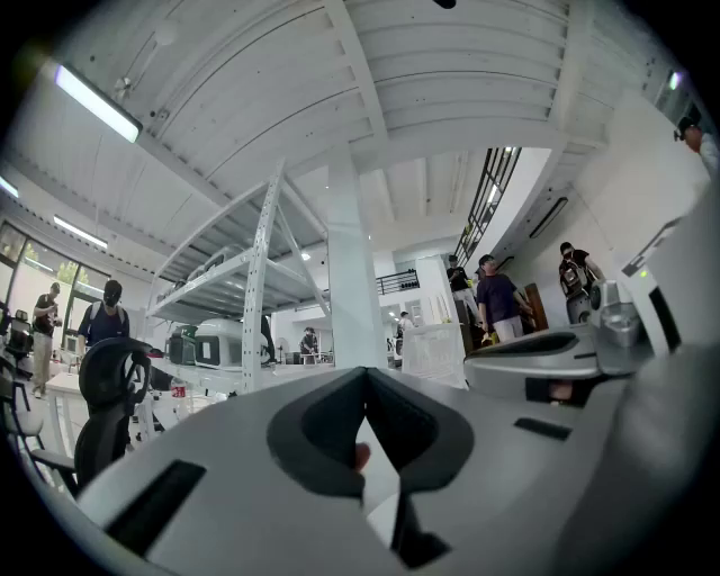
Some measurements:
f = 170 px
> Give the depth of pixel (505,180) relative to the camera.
221.8 cm
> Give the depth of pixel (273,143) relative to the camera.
120.6 cm
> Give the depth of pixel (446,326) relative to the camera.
106.0 cm
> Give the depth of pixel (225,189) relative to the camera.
149.9 cm
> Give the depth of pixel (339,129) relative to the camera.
122.8 cm
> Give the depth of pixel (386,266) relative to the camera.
663.3 cm
